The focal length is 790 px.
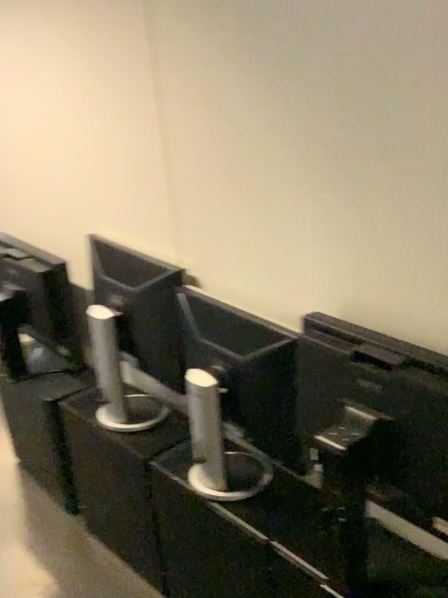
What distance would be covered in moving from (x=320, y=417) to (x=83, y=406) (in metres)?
1.03

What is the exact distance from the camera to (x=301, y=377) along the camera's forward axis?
5.11 feet

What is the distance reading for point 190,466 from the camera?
190 cm

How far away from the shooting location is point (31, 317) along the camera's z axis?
2.49 meters

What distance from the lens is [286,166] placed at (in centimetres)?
158

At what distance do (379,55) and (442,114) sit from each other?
0.16 m

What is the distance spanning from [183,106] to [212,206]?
0.23 metres

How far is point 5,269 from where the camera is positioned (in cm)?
293

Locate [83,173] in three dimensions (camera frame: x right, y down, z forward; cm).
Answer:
(-39, -35, 224)

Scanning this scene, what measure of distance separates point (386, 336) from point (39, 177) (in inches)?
55.2

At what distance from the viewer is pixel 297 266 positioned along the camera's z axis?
165 cm

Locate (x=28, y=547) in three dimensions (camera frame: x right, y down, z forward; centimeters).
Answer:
(-61, 77, 244)

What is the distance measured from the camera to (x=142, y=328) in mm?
2039

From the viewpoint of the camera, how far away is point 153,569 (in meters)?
2.20

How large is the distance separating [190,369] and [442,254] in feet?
2.28

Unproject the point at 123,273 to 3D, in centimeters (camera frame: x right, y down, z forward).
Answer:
(-26, -7, 211)

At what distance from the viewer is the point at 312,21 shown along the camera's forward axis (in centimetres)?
141

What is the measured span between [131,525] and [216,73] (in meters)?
1.26
